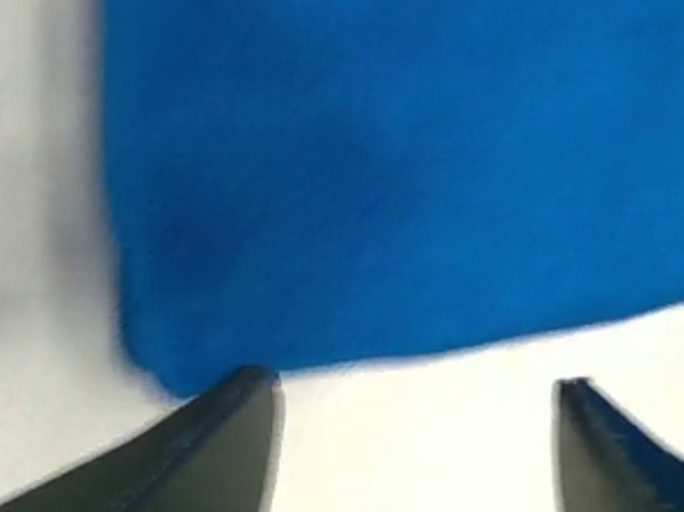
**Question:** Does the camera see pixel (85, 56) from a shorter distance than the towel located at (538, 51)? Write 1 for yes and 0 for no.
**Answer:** 1

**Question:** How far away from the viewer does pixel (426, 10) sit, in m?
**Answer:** Close to 0.207 metres.

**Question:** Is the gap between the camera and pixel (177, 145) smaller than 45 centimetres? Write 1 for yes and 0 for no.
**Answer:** 1

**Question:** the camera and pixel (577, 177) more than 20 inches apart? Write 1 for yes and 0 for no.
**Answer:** 0

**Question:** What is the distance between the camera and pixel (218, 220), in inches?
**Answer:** About 8.0 inches from the camera.

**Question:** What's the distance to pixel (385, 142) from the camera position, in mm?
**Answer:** Roughly 215 millimetres from the viewpoint.

